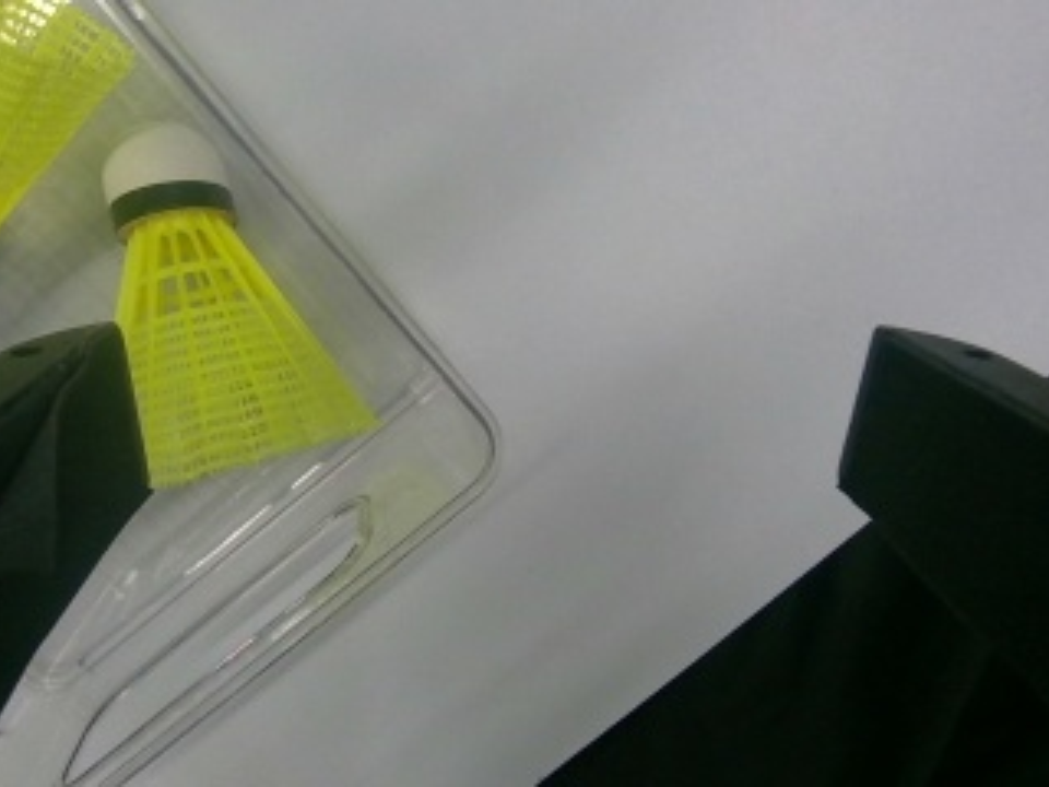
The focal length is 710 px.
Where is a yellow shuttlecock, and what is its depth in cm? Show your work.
Location: (247, 398)
Edges: (169, 125), (264, 456)
Apparent span = sqrt((264 - 169)^2 + (456 - 125)^2) = 344 px
Physical span ≈ 7.5 cm
Distance = focal length * physical span / apparent span = 710 * 7.5 / 344 = 15.5 cm
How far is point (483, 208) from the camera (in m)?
0.19
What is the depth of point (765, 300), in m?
0.21
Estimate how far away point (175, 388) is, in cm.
15.2
